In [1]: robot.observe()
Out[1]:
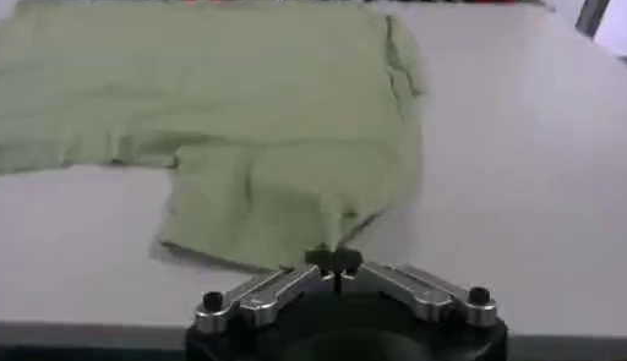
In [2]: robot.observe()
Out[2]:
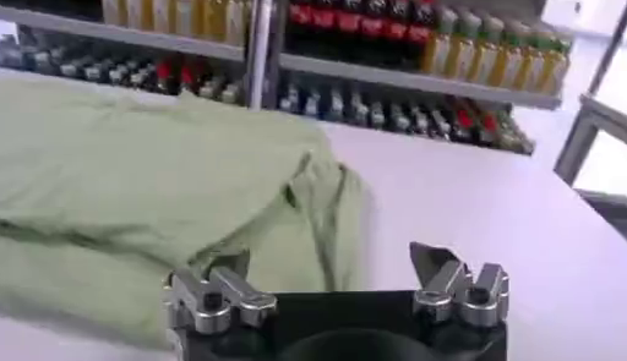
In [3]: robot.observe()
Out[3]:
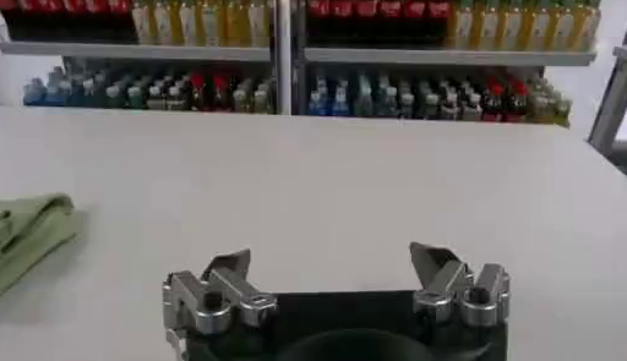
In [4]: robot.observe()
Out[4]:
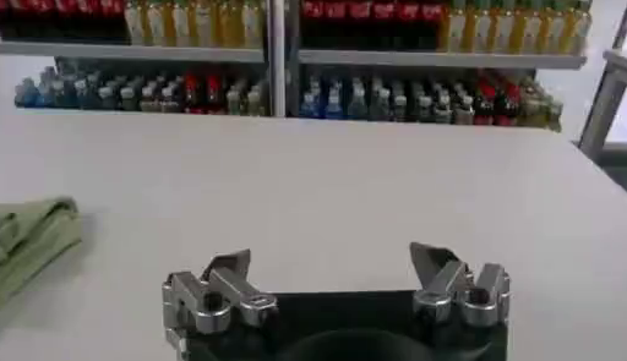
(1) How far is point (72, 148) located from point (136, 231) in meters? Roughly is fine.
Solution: about 0.22 m
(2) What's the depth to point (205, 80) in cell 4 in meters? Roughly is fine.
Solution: about 1.39 m
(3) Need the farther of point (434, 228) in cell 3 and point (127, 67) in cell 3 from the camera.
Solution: point (127, 67) in cell 3
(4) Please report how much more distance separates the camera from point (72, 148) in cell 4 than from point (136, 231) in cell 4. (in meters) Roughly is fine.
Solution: about 0.14 m
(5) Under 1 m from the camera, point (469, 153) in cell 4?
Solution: yes
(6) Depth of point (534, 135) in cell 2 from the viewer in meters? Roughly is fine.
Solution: about 1.76 m
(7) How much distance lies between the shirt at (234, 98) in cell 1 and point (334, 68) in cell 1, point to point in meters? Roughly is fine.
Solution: about 0.13 m
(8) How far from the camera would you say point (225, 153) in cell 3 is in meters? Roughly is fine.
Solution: about 0.51 m
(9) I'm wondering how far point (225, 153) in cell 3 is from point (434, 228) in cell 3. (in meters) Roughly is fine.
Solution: about 0.27 m
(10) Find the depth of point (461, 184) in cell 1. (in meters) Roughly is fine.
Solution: about 0.31 m
